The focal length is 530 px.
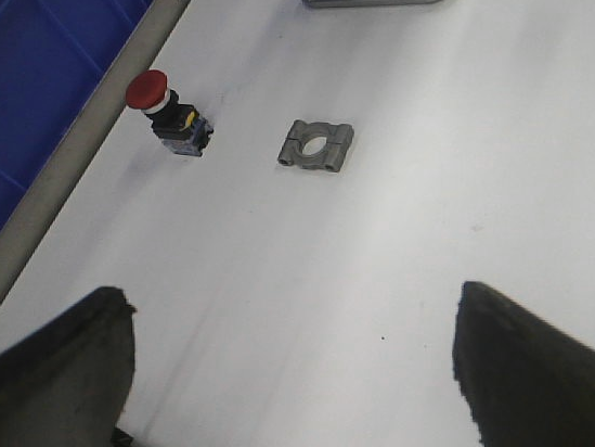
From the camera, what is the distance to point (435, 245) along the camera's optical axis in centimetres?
34.5

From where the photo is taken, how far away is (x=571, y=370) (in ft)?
0.258

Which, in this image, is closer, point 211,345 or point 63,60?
point 211,345

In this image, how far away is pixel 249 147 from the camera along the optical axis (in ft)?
1.472

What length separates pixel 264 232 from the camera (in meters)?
0.401

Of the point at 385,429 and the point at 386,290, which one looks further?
the point at 386,290

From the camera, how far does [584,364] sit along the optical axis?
81 mm

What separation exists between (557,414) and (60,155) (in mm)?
496

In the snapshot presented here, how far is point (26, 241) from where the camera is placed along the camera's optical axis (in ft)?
1.583

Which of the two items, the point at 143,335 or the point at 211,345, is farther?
the point at 143,335

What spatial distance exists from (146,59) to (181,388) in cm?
35.3

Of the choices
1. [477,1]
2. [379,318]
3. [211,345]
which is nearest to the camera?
[379,318]

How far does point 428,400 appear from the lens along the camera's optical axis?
12.01 inches

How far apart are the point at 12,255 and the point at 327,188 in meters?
0.291

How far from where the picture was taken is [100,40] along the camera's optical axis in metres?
0.512

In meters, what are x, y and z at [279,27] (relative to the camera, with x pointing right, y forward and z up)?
(-0.018, 0.509, 0.189)

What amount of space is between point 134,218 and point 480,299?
397 mm

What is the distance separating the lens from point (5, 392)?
0.240 feet

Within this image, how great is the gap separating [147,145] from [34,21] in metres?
0.139

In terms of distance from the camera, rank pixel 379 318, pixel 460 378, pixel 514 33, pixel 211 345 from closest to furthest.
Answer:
pixel 460 378 → pixel 379 318 → pixel 211 345 → pixel 514 33

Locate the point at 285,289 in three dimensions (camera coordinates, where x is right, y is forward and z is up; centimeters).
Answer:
(-0.8, 37.2, -4.5)

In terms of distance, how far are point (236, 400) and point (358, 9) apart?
0.346 meters

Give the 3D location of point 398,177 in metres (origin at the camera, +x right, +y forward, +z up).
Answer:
(0.071, 0.379, 0.033)
